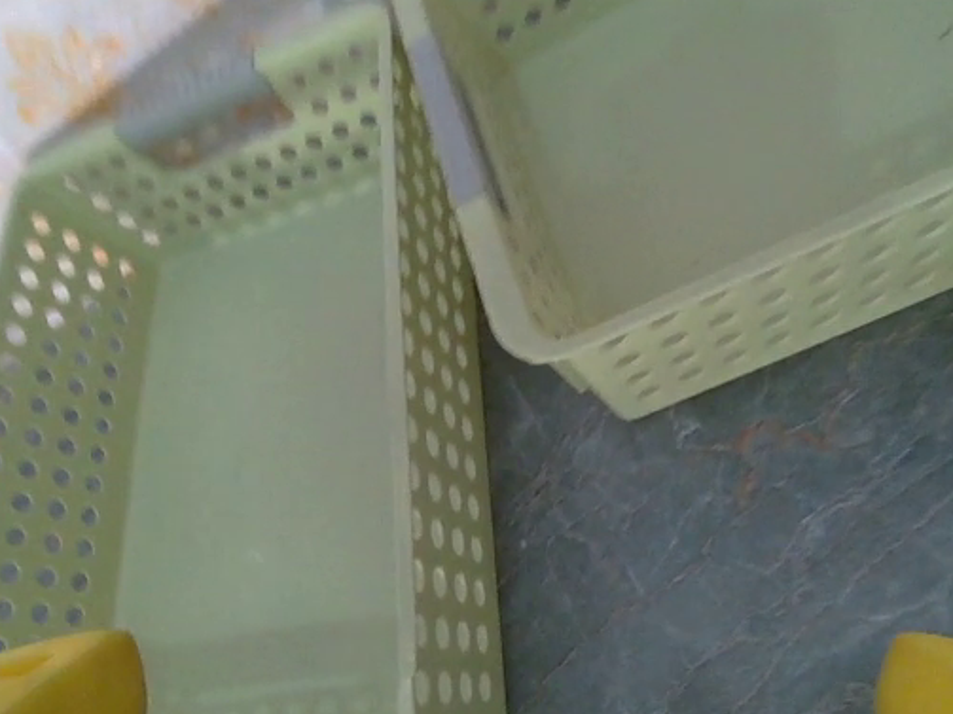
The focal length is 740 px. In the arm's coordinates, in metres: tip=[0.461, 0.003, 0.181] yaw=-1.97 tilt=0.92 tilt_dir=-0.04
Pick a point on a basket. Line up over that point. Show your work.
Basket: at (218, 447)
Where the gripper would land: (730, 680)
Error right in the picture ≈ -0.220 m
Error up in the picture ≈ 0.104 m
Picture right, in the arm's axes = (cos(yaw), sin(yaw)) = (cos(-1.97), sin(-1.97)) = (-0.389, -0.921)
Picture up, in the arm's axes = (-sin(yaw), cos(yaw)) = (0.921, -0.389)
Move = error right × picture right + error up × picture up = -0.220 × (-0.389, -0.921) + 0.104 × (0.921, -0.389) = (0.181, 0.162) m
Goal = tip + move = (0.461, 0.003) + (0.181, 0.162) = (0.642, 0.165) m
Length of the move = √(0.181² + 0.162²) = 0.243 m
Lined up before the move (within 0.02 m)? 0.243 ≥ 0.02, so no
